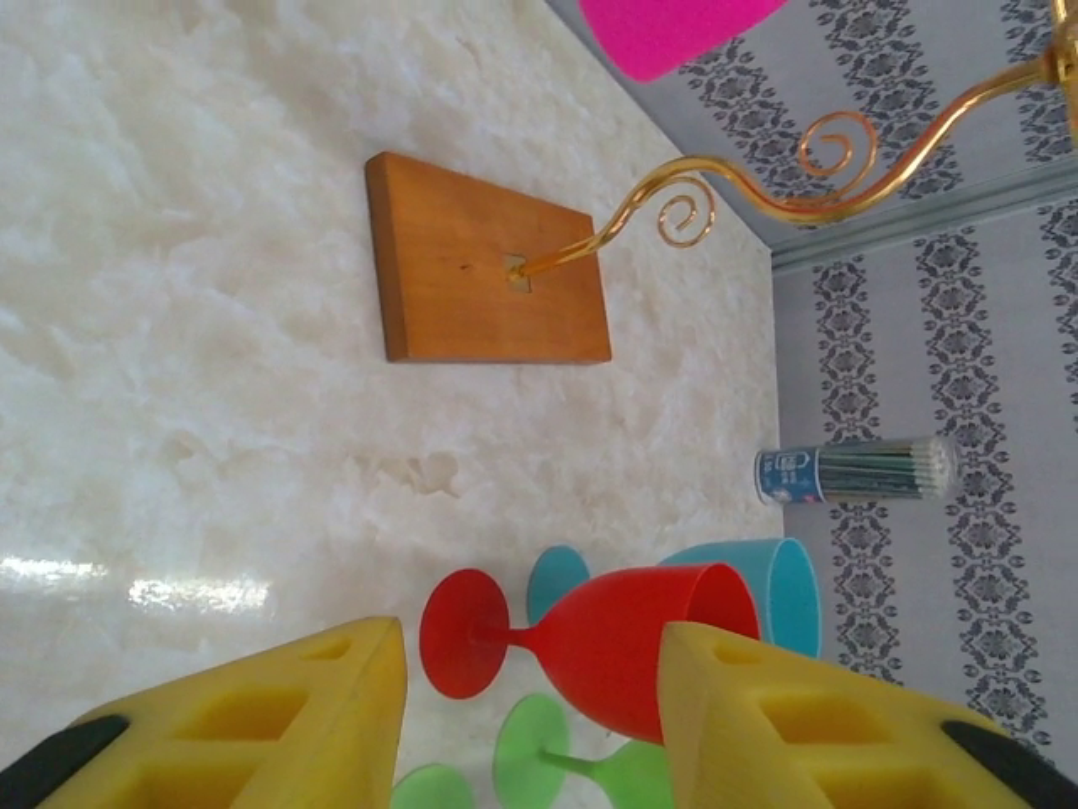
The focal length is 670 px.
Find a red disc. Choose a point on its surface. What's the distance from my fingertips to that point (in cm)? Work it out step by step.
Where the fingertips would meet: at (533, 652), depth ≈ 9.4 cm
Red disc: at (465, 610), depth ≈ 39.9 cm
Ahead = object depth - fingertip depth = 39.9 - 9.4 = 30.5 cm
Right of the fingertips ≈ -3.8 cm
Down from the fingertips ≈ 8.7 cm
Straight-line distance = sqrt(ahead^2 + right^2 + down^2) = sqrt(30.5^2 + (-3.8)^2 + 8.7^2) = 31.9 cm
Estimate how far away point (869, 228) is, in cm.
90.4
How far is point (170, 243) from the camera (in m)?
0.30
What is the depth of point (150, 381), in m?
0.28
